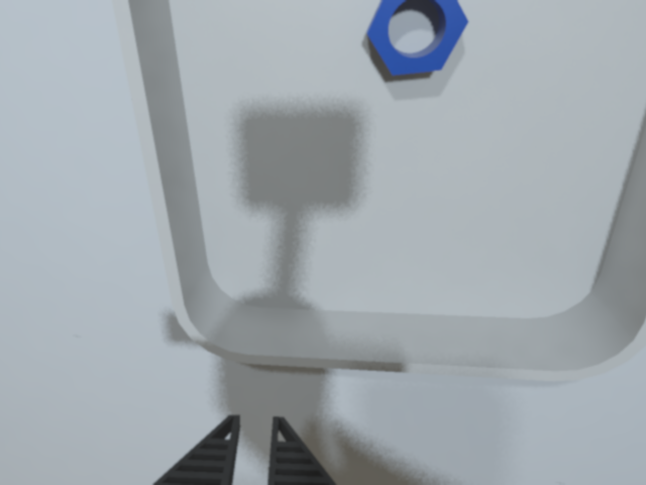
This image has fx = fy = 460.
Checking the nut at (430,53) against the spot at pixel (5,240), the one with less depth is the nut at (430,53).
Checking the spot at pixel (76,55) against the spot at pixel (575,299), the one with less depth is the spot at pixel (76,55).
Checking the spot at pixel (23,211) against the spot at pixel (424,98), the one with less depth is the spot at pixel (424,98).
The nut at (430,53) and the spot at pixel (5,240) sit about 0.249 m from each other.
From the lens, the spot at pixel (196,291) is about 0.232 m away.
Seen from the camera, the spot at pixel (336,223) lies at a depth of 0.235 m.
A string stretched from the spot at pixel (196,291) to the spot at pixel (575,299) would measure 0.193 m.
